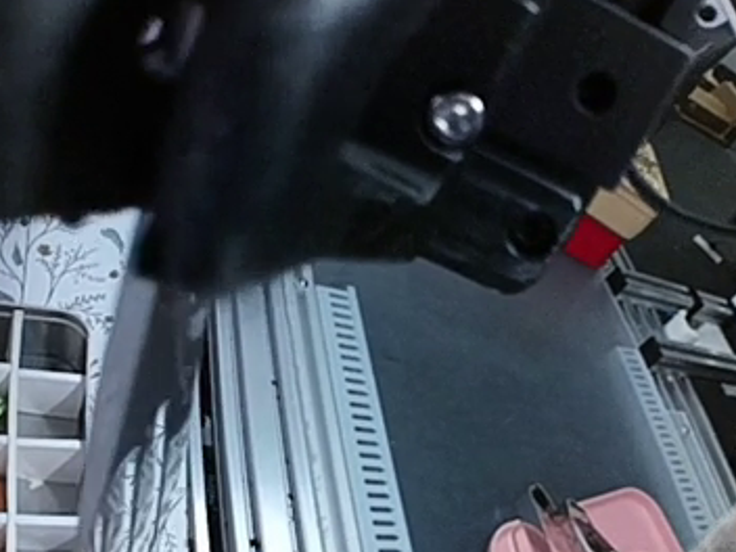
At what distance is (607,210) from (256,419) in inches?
20.14

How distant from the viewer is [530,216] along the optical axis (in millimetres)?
103

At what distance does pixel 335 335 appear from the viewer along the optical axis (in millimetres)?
579

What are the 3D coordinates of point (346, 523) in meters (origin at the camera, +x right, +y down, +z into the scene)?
(-0.015, 0.167, 0.462)

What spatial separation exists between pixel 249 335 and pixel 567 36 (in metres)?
0.466

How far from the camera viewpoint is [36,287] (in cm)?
47.4

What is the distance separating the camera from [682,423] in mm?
734

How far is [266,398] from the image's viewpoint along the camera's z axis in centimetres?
50.4

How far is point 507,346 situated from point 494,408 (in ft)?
0.284

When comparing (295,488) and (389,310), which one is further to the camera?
(389,310)

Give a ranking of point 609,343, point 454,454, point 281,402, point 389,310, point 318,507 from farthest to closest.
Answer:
point 609,343 > point 389,310 > point 454,454 > point 281,402 > point 318,507

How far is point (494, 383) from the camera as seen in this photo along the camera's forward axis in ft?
2.067

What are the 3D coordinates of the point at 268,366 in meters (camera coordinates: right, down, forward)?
(-0.074, 0.067, 0.524)

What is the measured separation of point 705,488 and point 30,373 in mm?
651

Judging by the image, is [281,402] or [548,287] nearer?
[281,402]

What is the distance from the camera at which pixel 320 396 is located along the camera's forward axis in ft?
1.733

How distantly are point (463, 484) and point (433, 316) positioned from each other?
174 millimetres

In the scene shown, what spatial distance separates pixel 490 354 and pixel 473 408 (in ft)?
0.250

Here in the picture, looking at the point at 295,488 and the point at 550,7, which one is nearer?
the point at 550,7

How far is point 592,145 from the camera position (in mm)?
101

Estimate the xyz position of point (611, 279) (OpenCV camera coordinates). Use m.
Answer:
(0.306, 0.002, 0.862)

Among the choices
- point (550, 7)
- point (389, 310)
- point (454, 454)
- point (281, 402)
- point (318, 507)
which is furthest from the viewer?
point (389, 310)

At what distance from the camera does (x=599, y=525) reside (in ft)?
1.825
